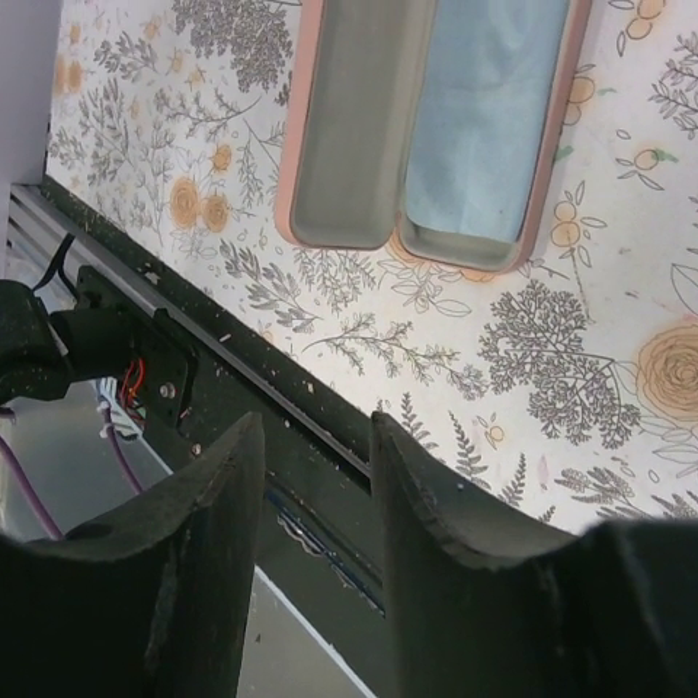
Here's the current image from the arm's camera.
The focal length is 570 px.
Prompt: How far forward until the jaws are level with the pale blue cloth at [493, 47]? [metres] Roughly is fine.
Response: Around 0.20 m forward.

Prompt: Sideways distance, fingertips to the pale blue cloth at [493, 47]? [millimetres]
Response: Should be 84 mm to the right.

